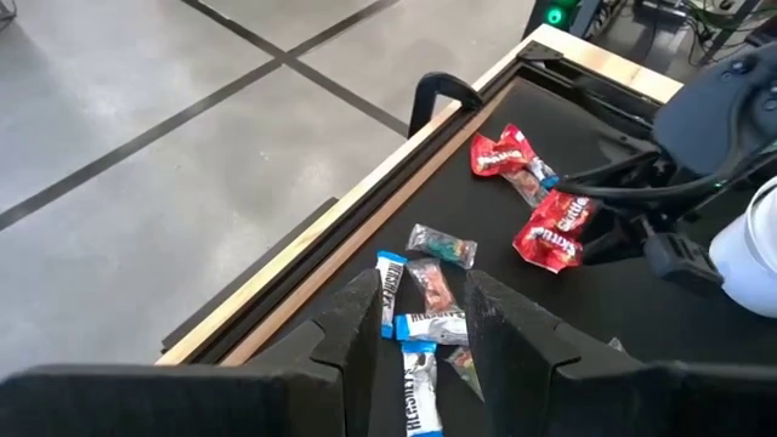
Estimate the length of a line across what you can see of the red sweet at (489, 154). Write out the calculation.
True size ≈ 6.7 cm
Opposite edges: (471, 154), (523, 154)
Size in the image = 523 - 471 = 52 px
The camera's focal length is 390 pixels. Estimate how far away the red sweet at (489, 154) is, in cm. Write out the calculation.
Depth = focal length * true size / size in the image = 390 * 6.7 / 52 = 50.2 cm
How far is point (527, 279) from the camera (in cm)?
43.4
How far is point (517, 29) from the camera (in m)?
2.408
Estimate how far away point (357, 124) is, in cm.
182.4
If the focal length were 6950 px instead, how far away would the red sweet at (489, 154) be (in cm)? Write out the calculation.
Depth = focal length * true size / size in the image = 6950 * 6.7 / 52 = 895.5 cm
